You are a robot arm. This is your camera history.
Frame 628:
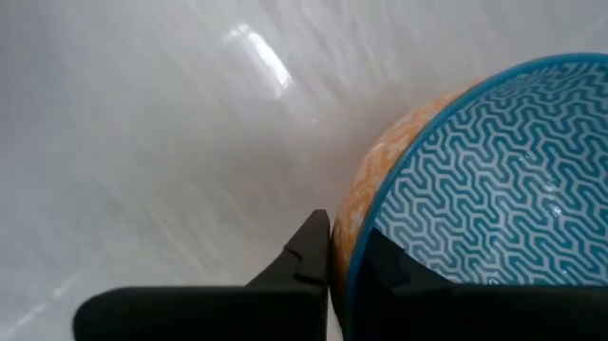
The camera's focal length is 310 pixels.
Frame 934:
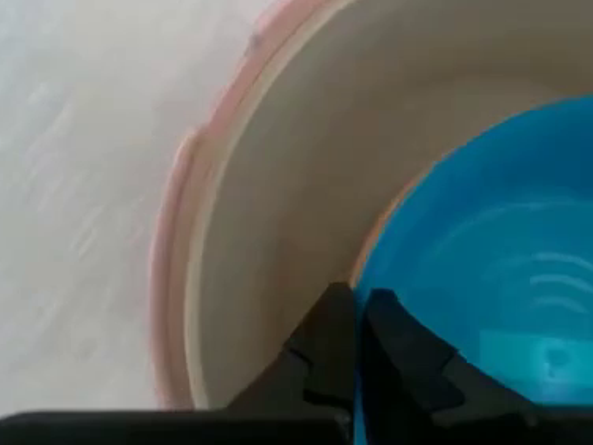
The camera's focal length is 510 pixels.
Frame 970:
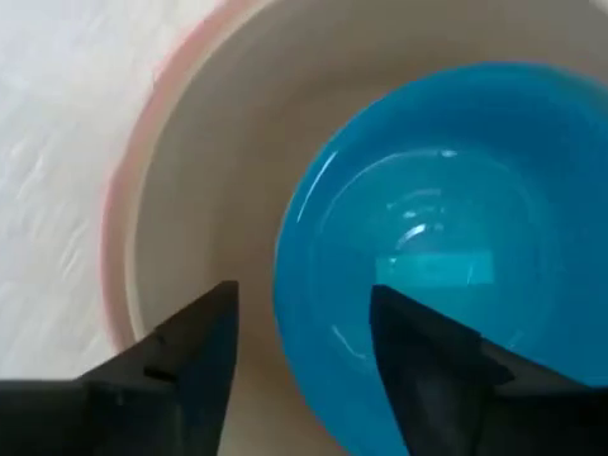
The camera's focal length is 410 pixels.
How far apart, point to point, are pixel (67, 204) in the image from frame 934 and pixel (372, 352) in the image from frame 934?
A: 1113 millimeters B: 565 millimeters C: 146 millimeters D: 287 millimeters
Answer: C
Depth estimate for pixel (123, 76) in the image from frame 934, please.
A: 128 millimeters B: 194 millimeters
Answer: B
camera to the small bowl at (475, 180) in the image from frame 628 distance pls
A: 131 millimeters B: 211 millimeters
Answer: A
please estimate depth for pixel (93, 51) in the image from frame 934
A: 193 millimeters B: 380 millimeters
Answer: A
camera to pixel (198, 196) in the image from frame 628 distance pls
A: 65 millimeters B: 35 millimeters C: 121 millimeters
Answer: C
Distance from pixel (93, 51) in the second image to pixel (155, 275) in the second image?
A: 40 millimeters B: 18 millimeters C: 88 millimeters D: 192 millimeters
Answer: C
